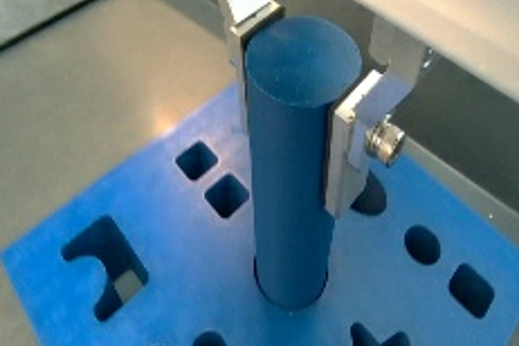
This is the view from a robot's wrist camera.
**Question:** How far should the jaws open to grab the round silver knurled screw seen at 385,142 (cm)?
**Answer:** 1.0 cm

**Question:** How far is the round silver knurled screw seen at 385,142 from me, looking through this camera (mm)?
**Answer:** 105 mm

